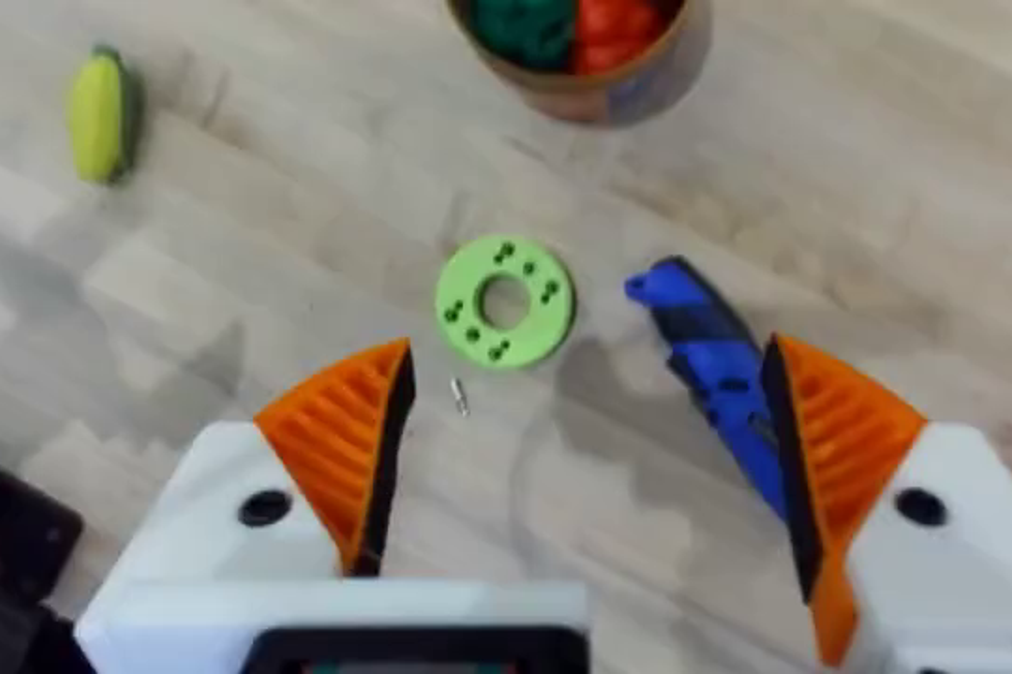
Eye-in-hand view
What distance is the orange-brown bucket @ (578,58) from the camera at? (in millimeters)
Approximately 411mm.
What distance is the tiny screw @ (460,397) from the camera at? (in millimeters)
Approximately 463mm.
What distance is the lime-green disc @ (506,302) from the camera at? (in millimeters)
Approximately 460mm.
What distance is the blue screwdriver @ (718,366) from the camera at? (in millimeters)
Approximately 410mm.
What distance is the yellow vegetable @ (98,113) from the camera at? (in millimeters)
Approximately 457mm.
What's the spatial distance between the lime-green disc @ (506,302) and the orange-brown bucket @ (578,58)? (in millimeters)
Approximately 160mm.
